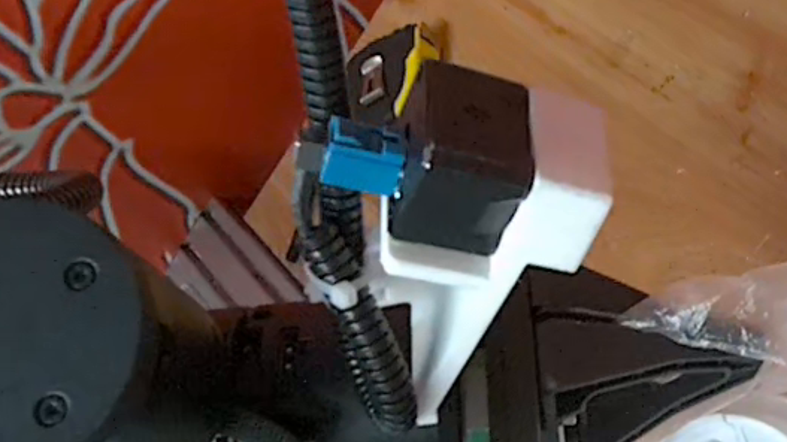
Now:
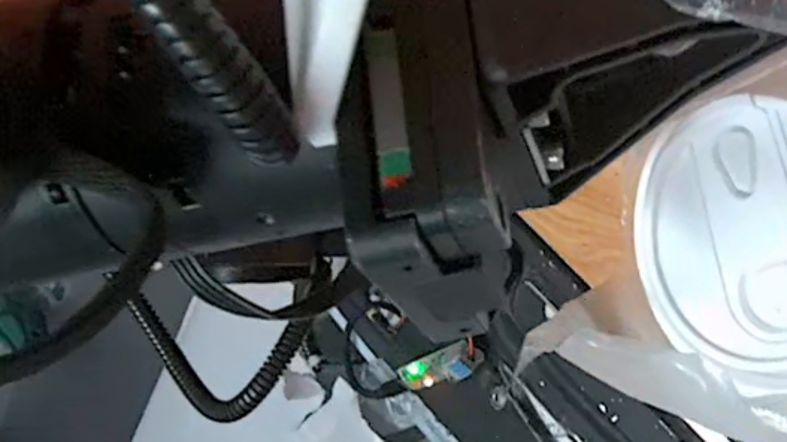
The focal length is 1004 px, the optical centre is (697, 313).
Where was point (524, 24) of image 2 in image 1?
[571, 353]
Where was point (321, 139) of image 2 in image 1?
[426, 419]
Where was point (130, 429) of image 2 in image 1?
out of view
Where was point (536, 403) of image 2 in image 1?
out of view
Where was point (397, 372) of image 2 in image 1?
out of view
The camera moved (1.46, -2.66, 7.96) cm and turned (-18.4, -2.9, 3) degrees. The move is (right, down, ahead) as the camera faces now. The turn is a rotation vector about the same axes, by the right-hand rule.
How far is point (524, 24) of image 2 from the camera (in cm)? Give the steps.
Match in image 1: (571, 353)
Lens distortion: small, but non-square pixels can throw off triangulation
Depth ≈ 21.8 cm
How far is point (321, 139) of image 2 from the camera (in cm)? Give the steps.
Match in image 1: (426, 419)
Lens distortion: small, but non-square pixels can throw off triangulation
Depth ≈ 20.2 cm
